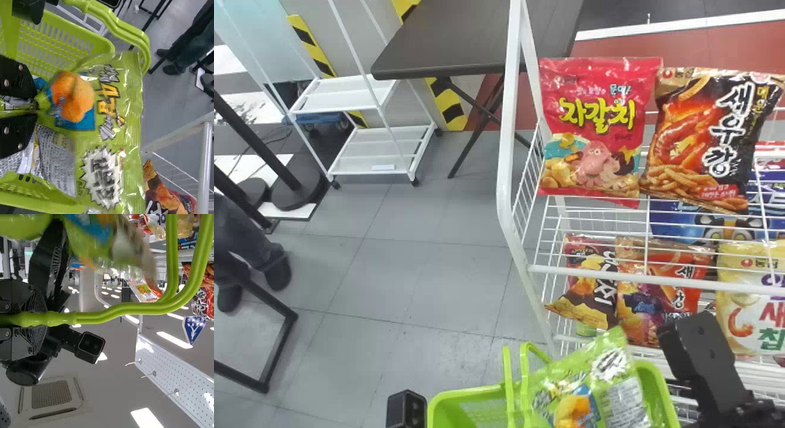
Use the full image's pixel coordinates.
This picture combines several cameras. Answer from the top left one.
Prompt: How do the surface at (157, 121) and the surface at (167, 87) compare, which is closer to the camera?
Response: the surface at (157, 121)

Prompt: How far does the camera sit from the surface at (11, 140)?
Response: 12.7 centimetres

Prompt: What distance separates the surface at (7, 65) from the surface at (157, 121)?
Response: 166.4 centimetres

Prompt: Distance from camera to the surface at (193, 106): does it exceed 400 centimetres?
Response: no

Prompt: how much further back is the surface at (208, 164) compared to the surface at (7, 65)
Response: 11.2 centimetres

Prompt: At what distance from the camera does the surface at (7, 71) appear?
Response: 12.5 centimetres

